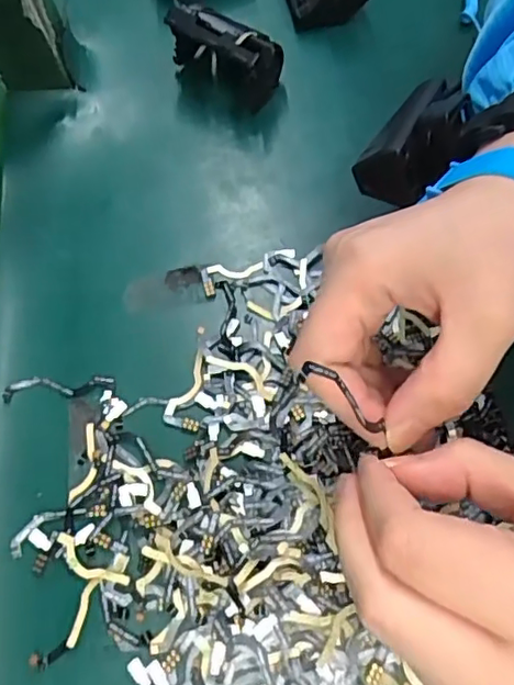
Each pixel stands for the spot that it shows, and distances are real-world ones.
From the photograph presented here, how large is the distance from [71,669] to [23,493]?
0.074 metres

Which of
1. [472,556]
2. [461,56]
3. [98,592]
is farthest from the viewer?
[461,56]

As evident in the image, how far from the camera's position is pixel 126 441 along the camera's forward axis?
1.000 ft

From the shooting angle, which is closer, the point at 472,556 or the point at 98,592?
the point at 472,556

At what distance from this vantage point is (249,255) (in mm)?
341

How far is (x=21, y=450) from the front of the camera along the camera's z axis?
0.307m

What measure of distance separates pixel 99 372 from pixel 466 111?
22.2cm

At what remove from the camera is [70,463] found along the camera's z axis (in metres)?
0.303

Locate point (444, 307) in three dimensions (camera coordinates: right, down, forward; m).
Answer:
(0.063, -0.012, 0.205)

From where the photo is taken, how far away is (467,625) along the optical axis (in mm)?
161

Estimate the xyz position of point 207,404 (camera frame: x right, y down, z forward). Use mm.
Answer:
(-24, 28, 308)

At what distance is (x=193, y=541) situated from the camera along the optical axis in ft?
0.934

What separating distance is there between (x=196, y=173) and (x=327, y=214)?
86mm

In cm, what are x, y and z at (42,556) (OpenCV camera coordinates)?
(-9.2, 9.0, 28.7)

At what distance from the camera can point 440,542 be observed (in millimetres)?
167

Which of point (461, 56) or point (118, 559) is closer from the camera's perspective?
point (118, 559)

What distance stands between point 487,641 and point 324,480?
5.23 inches

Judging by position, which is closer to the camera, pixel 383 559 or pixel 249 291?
pixel 383 559

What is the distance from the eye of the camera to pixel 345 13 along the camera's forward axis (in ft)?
1.293

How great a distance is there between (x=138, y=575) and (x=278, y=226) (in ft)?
0.609

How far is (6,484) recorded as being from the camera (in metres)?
0.302

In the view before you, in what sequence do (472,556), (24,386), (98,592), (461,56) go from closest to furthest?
(472,556)
(98,592)
(24,386)
(461,56)

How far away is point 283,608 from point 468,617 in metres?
0.126
